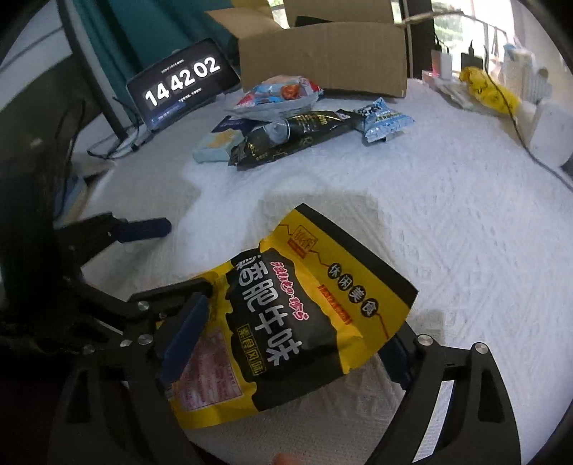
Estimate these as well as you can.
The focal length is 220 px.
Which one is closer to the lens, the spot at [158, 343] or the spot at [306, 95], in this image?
spot at [158, 343]
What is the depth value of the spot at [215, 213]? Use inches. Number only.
7.6
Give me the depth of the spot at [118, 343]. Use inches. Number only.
2.7
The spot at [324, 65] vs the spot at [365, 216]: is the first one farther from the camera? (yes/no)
yes
